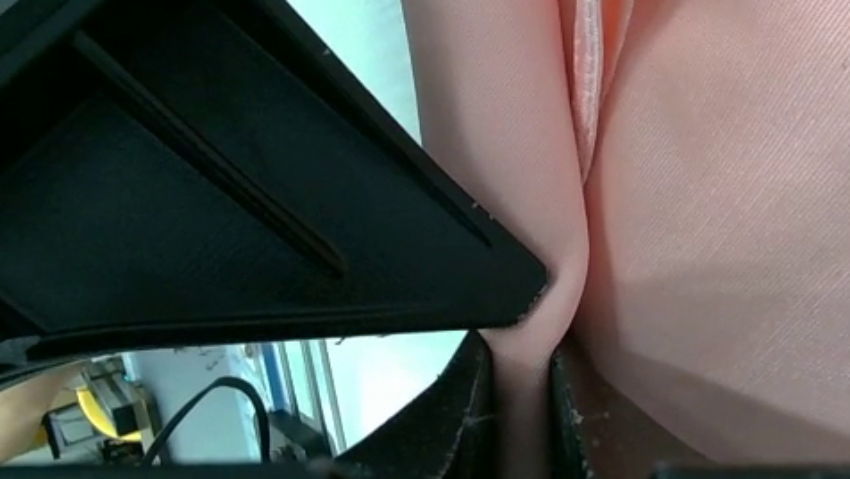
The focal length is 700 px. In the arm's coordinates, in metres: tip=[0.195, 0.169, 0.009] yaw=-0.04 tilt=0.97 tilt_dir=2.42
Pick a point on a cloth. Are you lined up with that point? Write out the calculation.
Cloth: pixel (766, 70)
Spot straight below the gripper: (548, 333)
Error right in the picture ≈ 0.048 m
Error up in the picture ≈ 0.059 m
Picture right, in the arm's axes = (cos(yaw), sin(yaw)) = (cos(-0.04), sin(-0.04)) = (0.999, -0.040)
Picture up, in the arm's axes = (-sin(yaw), cos(yaw)) = (0.040, 0.999)
Move = error right × picture right + error up × picture up = 0.048 × (0.999, -0.040) + 0.059 × (0.040, 0.999) = (0.050, 0.057) m
Target = tip + move = (0.195, 0.169) + (0.050, 0.057) = (0.245, 0.226) m
Distance to move = √(0.050² + 0.057²) = 0.076 m
Lined up (within 0.02 m)? 0.076 ≥ 0.02, so no
